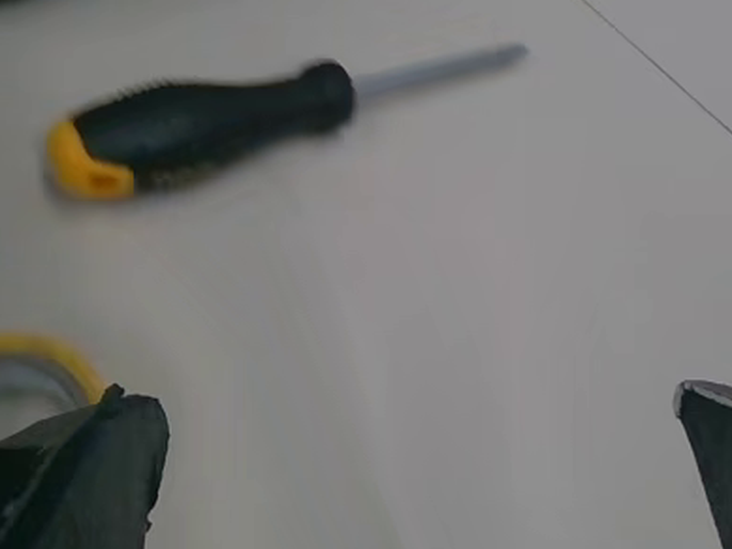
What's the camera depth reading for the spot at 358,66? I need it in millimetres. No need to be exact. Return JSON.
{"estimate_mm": 231}

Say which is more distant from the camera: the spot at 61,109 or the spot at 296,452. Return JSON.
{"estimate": "spot at 61,109"}

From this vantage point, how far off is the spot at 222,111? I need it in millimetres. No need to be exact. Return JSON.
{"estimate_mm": 197}

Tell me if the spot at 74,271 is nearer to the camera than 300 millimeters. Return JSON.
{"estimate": true}

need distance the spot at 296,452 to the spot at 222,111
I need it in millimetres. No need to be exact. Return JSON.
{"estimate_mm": 90}

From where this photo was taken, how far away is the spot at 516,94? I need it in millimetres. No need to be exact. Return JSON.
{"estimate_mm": 242}

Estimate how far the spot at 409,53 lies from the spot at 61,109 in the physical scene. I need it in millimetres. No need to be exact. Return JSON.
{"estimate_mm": 105}

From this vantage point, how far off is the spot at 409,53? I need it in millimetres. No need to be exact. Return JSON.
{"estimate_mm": 239}

